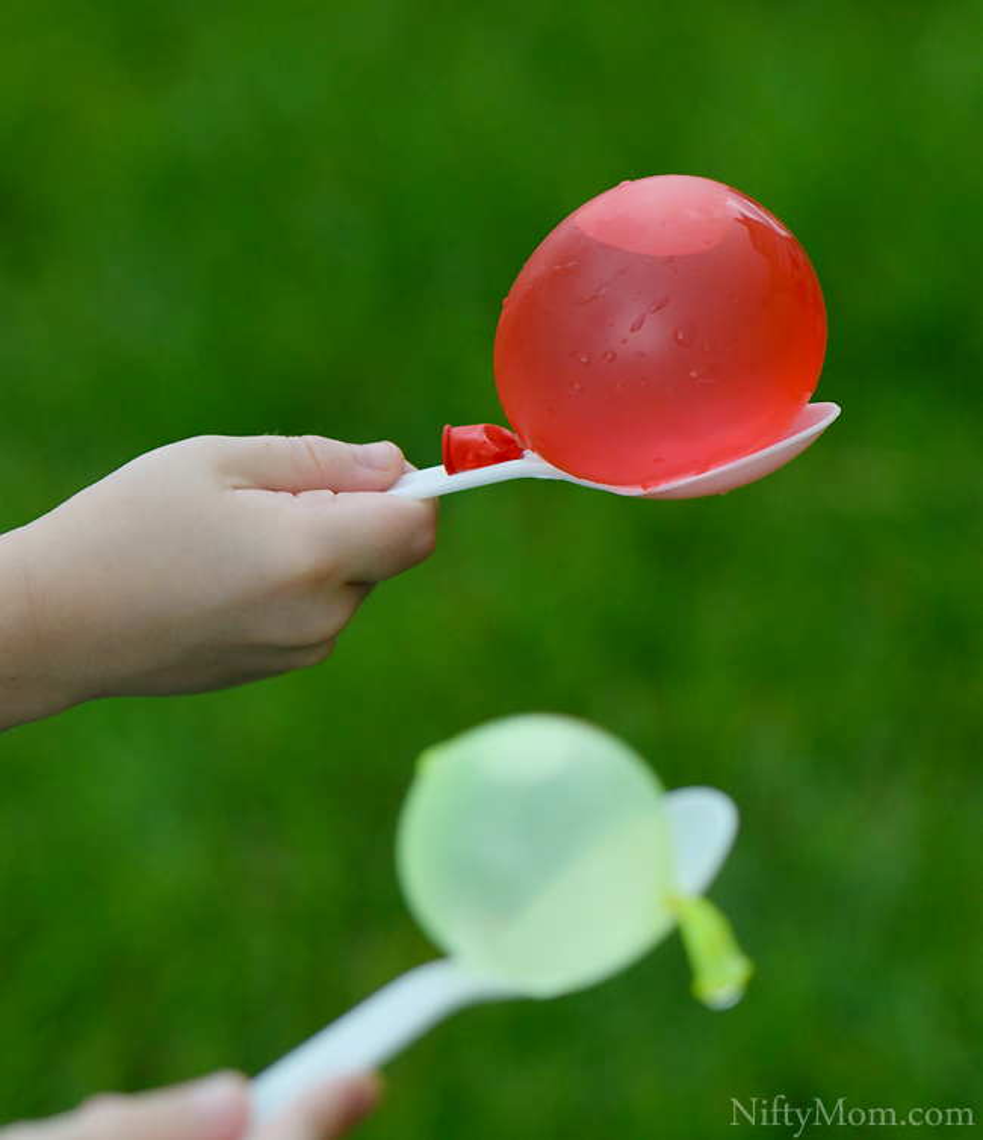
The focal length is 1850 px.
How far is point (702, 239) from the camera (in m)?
0.381
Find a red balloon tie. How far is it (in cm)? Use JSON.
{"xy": [478, 446], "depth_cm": 41.0}
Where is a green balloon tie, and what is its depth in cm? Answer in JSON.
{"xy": [713, 953], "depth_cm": 36.2}
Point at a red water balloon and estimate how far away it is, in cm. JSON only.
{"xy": [661, 333], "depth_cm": 38.0}
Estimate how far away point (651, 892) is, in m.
0.381
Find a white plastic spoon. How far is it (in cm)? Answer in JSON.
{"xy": [525, 885], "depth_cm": 37.6}
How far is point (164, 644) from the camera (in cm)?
41.3
